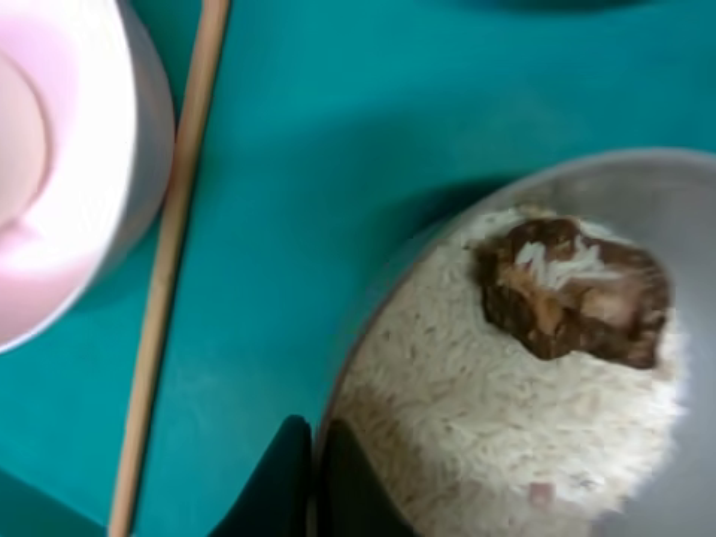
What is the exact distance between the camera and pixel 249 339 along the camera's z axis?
15.1 cm

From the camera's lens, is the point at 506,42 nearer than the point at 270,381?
Yes

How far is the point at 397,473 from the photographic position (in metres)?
0.119

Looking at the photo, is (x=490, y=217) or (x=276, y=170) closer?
(x=490, y=217)

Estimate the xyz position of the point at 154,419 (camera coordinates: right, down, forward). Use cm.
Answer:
(-6.9, 5.1, 15.8)

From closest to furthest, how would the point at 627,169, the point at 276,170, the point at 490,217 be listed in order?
the point at 627,169, the point at 490,217, the point at 276,170

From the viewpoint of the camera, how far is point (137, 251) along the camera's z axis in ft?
0.483

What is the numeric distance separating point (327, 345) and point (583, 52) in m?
0.108

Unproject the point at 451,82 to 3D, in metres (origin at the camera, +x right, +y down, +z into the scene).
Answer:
(0.025, -0.051, 0.135)

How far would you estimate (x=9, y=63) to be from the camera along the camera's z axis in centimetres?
12.8

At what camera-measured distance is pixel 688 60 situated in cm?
13.3

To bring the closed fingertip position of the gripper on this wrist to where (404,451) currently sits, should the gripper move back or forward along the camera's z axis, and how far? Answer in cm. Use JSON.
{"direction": "forward", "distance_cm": 2.6}

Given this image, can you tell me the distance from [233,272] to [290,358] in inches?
1.28

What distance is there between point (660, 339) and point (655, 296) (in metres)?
0.011

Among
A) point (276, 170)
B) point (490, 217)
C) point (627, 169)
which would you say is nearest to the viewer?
point (627, 169)

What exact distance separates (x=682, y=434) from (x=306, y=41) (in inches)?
5.41

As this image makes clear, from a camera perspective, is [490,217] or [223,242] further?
[223,242]

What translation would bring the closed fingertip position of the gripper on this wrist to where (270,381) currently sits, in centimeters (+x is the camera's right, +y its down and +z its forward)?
(-1.9, 0.2, 5.9)

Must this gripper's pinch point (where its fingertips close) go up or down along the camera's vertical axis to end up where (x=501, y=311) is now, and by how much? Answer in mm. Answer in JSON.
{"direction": "up", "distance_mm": 24}

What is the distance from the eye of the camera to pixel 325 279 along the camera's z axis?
14.6 cm

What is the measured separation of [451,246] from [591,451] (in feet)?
0.199

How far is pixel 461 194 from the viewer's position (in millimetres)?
140

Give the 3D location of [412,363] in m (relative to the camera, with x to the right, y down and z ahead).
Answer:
(0.013, 0.023, 0.120)

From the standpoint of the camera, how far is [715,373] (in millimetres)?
115

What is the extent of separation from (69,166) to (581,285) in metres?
0.144

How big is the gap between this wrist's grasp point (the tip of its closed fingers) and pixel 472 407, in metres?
0.047

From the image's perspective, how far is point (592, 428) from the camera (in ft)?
0.402
